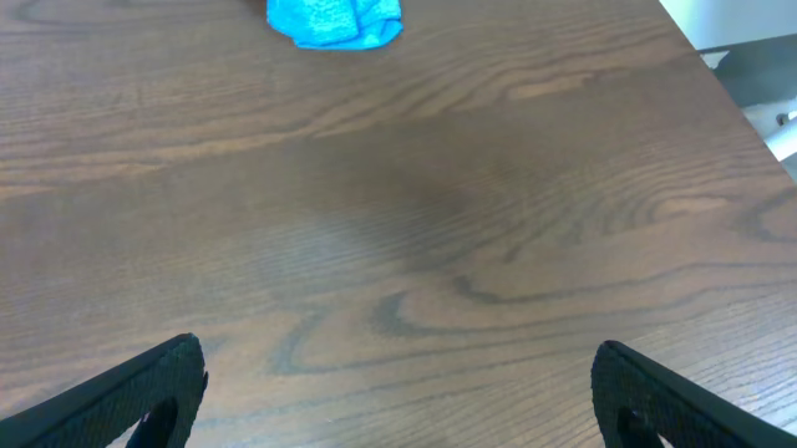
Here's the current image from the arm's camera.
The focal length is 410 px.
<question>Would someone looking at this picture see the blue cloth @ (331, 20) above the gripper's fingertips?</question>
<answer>Yep.</answer>
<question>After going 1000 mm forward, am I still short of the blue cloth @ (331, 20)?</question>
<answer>nope</answer>
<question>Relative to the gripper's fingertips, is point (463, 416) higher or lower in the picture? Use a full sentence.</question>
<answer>In the picture, point (463, 416) appears lower than the gripper's fingertips.</answer>
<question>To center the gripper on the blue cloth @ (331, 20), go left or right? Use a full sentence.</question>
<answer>With the gripper as reference, the blue cloth @ (331, 20) sits to the left.</answer>
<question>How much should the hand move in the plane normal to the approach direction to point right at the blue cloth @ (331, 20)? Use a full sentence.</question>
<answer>In the gripper's frame, pointing the fingers straight at the blue cloth @ (331, 20) calls for a shift of 72 mm left and 89 mm up.</answer>
